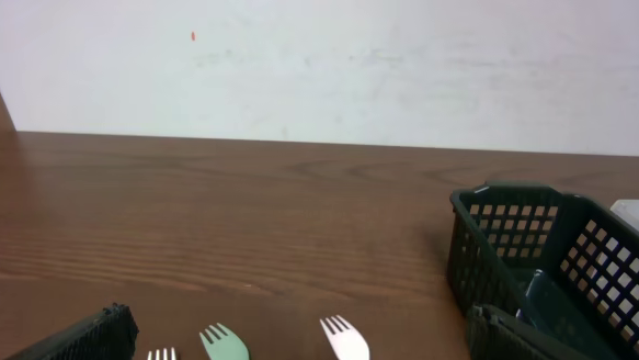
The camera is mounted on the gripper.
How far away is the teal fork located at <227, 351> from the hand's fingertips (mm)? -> 191 mm
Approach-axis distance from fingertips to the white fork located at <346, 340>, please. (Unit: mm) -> 127 mm
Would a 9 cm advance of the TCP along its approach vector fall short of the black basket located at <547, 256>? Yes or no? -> yes
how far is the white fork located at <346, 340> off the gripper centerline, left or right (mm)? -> right: 38 mm
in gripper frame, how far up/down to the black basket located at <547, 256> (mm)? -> down: 125 mm
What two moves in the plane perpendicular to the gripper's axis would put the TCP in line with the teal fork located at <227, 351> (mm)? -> left: 51 mm, down: 144 mm
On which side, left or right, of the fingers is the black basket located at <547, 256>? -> right
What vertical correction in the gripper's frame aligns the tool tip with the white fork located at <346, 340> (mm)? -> down: 146 mm
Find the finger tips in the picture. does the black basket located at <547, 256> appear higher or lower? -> higher
